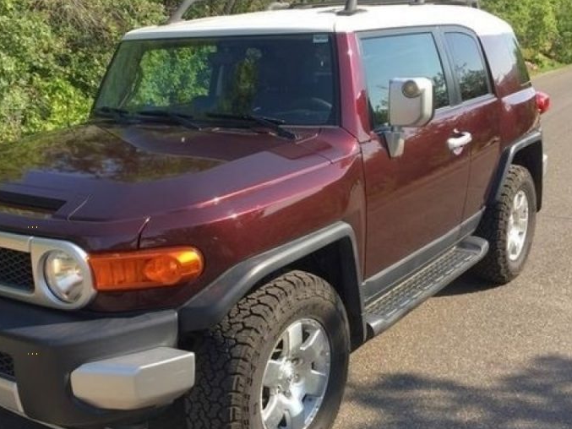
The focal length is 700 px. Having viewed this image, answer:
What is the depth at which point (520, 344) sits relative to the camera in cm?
425

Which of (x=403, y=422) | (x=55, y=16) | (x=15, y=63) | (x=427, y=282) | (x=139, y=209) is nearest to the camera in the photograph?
(x=139, y=209)

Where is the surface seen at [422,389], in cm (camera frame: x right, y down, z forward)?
(73, 93, 373)

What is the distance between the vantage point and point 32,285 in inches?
102

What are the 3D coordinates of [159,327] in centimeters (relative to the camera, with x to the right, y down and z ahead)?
(-45, 40, 249)

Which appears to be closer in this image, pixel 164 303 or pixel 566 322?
pixel 164 303

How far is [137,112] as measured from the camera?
3899 millimetres

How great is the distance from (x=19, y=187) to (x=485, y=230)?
328 centimetres

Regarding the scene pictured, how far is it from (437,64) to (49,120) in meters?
7.50

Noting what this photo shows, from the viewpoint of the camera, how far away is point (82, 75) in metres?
11.7

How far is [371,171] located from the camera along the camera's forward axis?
3.42 m

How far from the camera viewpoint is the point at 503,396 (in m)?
3.66

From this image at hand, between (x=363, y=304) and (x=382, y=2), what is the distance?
7.59 feet

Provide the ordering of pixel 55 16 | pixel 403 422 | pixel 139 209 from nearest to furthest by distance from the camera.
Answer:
pixel 139 209
pixel 403 422
pixel 55 16

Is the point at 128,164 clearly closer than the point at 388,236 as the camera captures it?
Yes

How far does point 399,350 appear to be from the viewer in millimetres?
4185

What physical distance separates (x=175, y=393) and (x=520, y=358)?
7.74 ft

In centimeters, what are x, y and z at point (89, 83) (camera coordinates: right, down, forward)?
(-330, -220, 1170)

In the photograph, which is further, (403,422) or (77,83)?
(77,83)

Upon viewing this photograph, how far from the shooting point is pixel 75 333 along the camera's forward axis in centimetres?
241

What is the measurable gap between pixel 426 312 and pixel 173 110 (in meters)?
2.19

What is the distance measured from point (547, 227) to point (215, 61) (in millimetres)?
4158

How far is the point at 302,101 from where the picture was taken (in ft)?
11.5
